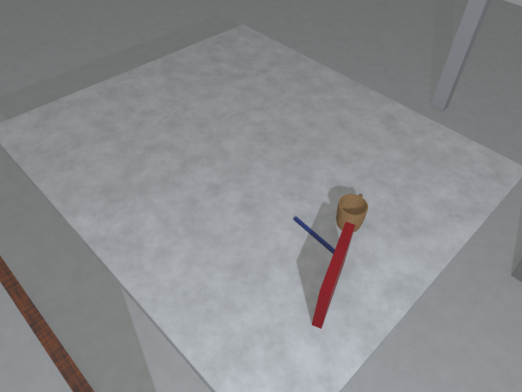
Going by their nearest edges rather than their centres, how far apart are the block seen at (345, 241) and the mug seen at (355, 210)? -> 89 mm.
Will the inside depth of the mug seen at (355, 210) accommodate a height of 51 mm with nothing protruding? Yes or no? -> Yes.
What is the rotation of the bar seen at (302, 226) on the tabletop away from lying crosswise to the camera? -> 49 deg.
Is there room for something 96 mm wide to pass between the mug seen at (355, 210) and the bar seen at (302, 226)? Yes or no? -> No.
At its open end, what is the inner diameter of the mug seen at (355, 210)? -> 69 mm.
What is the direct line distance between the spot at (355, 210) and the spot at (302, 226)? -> 151 mm.
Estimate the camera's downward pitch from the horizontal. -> 47 deg.
